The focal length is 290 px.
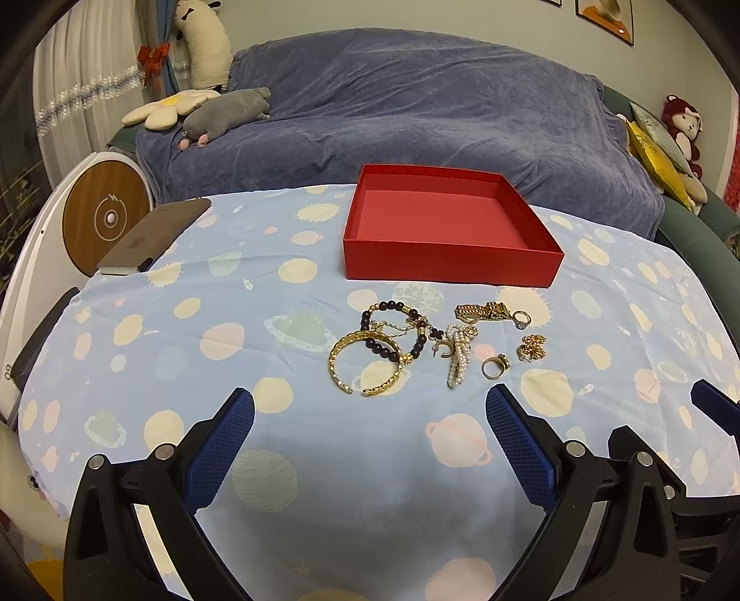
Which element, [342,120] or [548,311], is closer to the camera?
[548,311]

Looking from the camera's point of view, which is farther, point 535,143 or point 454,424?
point 535,143

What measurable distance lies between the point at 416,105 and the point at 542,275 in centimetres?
106.2

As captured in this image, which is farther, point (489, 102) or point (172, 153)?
point (489, 102)

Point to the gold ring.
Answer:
(495, 367)

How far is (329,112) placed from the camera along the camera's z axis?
1.008 meters

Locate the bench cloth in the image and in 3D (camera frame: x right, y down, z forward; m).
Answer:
(277,416), at (-0.072, 0.080, 0.199)

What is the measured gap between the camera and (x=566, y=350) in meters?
0.236

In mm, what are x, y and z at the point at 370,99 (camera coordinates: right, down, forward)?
(-6, -900, 980)

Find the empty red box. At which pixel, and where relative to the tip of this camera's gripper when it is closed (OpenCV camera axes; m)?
[451,266], offset (0.082, -0.081, 0.153)

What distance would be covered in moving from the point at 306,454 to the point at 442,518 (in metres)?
0.103

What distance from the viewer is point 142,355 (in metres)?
0.230

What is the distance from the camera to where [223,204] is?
1.489ft

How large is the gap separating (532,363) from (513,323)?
4.9 centimetres

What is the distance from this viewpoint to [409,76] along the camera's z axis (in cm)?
92.1

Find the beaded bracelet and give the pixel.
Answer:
[393, 331]

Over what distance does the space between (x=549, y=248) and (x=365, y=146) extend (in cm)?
70.1

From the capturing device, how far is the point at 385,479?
0.551 feet

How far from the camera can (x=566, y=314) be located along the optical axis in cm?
26.8

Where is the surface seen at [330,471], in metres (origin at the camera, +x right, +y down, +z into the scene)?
(-0.028, 0.109, 0.171)

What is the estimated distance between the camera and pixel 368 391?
0.212 m

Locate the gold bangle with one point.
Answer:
(365, 367)
